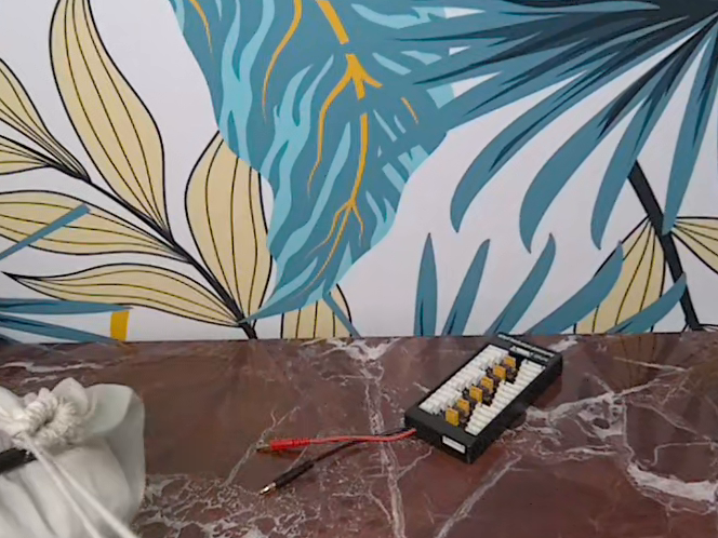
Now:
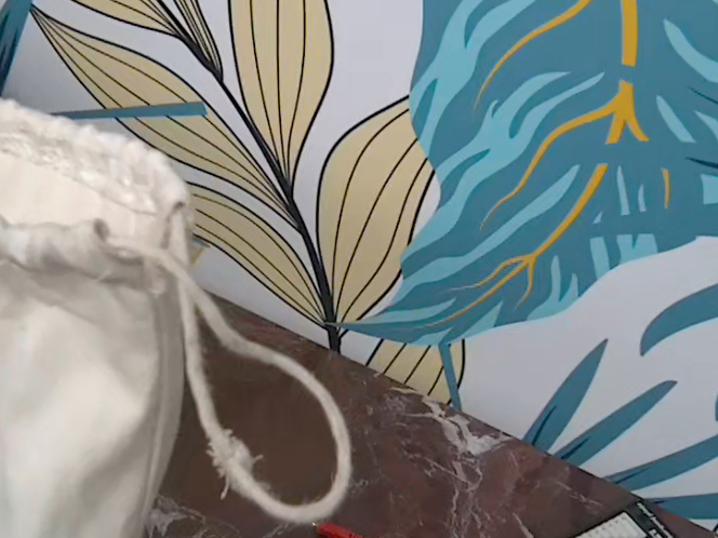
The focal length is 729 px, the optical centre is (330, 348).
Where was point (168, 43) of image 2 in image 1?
[43, 174]
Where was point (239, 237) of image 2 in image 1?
[150, 289]
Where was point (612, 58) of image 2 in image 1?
[333, 43]
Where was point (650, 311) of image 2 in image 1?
[446, 198]
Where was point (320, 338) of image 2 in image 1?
[239, 335]
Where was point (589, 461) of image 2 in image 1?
[465, 328]
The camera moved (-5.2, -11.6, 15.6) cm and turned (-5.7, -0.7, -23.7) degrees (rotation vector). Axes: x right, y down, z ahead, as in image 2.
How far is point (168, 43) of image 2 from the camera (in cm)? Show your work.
Match in image 1: (43, 174)
Lens distortion: small, but non-square pixels can throw off triangulation
Depth ≈ 54.5 cm
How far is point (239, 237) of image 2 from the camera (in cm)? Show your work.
Match in image 1: (150, 289)
Lens distortion: small
With the camera's turn undone = (150, 289) rotated by (5.7, 0.7, 23.7) degrees = (210, 150)
Parallax in y = 150 - 237 = -87 px
Pixels from centre = 150 - 348 = -198 px
Depth = (focal length × move down - pixels from centre × move ahead) / parallax = (729 × (-11.6) - (-198) × 15.6) / (-87) = (-8456.4 - (-3088.8)) / (-87) = -5367.6 / (-87) = 61.7 cm
